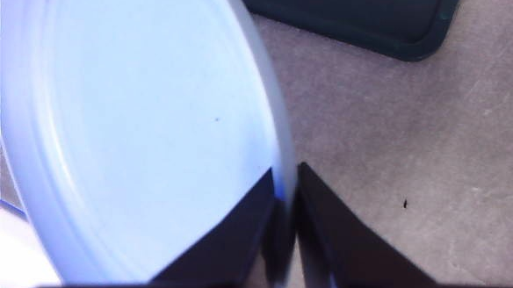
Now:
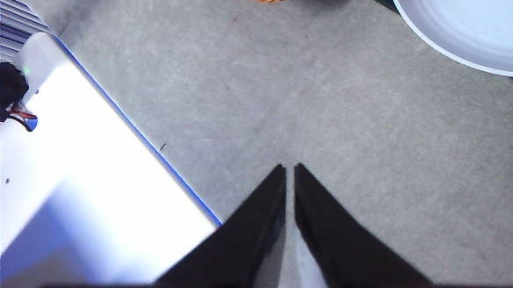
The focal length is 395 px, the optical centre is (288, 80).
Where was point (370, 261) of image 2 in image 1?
on the gripper
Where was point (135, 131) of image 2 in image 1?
out of view
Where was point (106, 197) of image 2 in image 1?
out of view
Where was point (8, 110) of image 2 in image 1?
out of view
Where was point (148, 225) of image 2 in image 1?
out of view
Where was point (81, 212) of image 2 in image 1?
out of view
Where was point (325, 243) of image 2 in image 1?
on the gripper
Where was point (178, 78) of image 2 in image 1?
out of view
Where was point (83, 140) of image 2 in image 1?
out of view
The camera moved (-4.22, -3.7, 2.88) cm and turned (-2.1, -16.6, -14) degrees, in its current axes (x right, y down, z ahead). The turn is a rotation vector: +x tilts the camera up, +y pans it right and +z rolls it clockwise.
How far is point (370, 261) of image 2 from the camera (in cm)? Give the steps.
In image 1: it moves with the camera, so can't triangulate
Depth by eye ≈ 7.0 cm
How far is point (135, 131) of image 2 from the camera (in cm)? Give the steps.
In image 1: out of view, so can't triangulate
Depth by eye ≈ 39.6 cm
